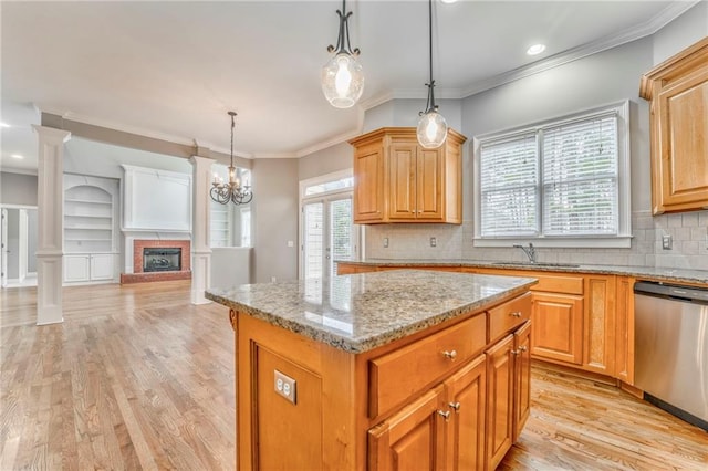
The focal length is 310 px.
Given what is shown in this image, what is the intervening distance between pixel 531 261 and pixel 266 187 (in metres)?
4.95

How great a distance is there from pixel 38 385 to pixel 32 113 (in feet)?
13.6

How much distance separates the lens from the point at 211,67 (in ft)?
10.8

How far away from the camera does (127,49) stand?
2.97m

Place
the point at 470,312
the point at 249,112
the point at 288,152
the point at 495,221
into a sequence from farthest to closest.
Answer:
the point at 288,152
the point at 249,112
the point at 495,221
the point at 470,312

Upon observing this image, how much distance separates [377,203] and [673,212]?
257 cm

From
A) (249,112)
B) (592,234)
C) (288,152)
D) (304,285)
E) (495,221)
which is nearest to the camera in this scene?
(304,285)

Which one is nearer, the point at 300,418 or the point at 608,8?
the point at 300,418

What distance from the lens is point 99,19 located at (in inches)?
102

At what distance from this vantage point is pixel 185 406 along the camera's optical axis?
210cm

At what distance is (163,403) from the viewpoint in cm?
214

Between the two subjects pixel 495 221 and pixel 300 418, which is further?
pixel 495 221

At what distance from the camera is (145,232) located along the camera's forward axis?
8430mm

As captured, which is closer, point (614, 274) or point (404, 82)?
point (614, 274)

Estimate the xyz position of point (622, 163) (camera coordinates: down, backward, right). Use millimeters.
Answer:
(-646, -2764, 2391)

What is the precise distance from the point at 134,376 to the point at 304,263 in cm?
360

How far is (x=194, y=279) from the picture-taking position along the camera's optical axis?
541 centimetres

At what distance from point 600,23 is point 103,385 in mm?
5026

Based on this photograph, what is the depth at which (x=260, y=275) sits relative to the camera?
20.8 ft

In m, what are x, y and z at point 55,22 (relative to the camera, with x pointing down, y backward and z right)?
(-1.80, -2.62, -2.52)

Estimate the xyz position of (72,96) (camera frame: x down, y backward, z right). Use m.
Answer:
(-1.74, -3.88, -3.52)

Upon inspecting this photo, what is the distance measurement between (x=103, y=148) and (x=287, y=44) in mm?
6653

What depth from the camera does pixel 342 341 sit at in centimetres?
70
